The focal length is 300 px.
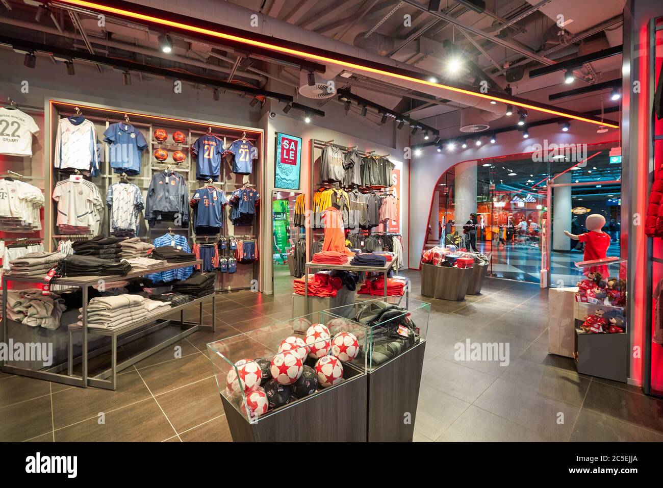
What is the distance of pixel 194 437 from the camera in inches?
72.4

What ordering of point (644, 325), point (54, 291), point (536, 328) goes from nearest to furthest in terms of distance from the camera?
point (644, 325) < point (54, 291) < point (536, 328)

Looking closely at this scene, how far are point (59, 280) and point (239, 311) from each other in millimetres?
2430

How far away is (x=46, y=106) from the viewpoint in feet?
13.7

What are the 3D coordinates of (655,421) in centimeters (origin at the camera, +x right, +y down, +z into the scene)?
(224, 123, 204)

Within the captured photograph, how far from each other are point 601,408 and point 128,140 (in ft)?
21.2

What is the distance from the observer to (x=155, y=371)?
270cm

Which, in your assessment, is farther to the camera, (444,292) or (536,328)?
(444,292)

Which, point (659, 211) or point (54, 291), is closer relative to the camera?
point (659, 211)

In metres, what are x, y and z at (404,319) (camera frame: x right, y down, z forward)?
(0.43, 0.45, 1.74)

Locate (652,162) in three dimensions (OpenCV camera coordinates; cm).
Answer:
(264, -67, 244)

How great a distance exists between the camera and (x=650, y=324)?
2.44 metres

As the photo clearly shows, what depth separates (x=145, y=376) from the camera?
2.63 metres

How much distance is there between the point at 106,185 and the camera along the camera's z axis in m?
4.80

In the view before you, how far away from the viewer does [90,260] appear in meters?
2.53

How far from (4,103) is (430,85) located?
6169mm

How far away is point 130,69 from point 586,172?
8.96 meters

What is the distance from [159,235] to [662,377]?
21.6ft

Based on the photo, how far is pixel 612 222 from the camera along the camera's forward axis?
708 cm

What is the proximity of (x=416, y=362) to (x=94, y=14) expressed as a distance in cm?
491

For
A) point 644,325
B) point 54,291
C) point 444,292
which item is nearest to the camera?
point 644,325

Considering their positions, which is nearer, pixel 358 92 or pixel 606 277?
pixel 606 277

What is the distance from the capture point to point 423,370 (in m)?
2.73
